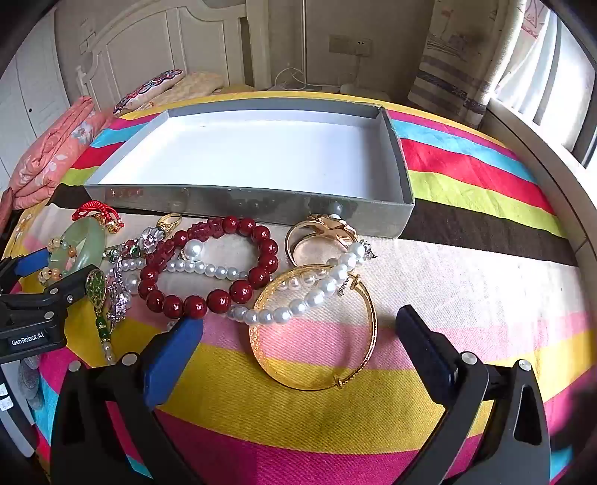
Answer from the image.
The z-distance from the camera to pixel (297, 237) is 0.14 metres.
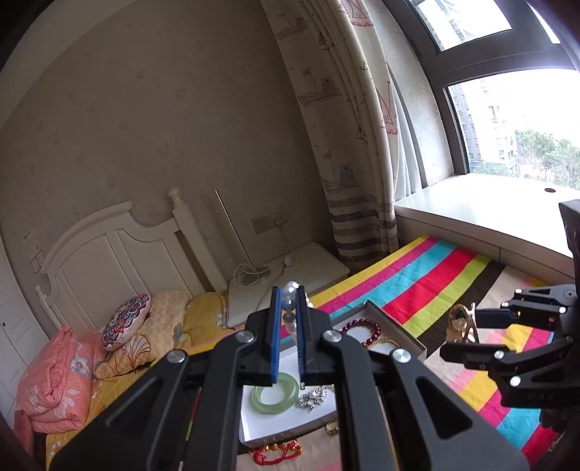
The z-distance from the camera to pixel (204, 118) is 0.94 metres.
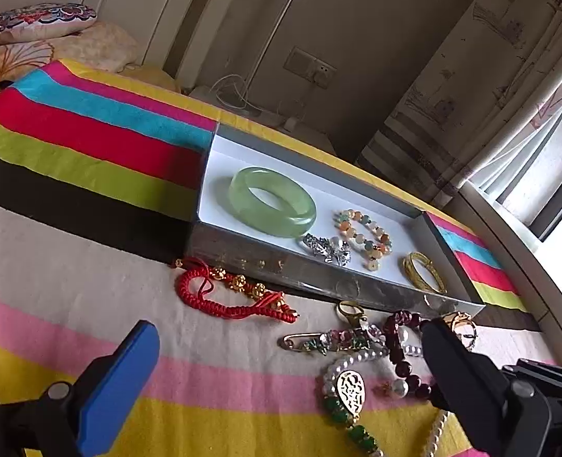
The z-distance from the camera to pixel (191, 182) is 0.26 metres.
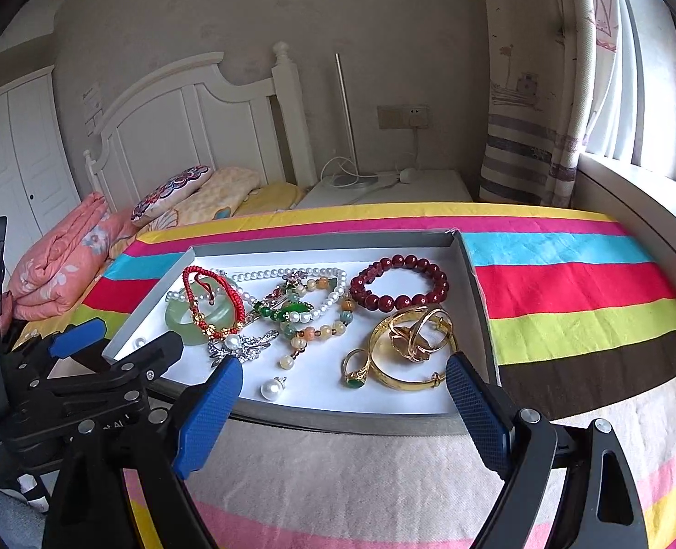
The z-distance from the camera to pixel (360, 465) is 0.12 metres.
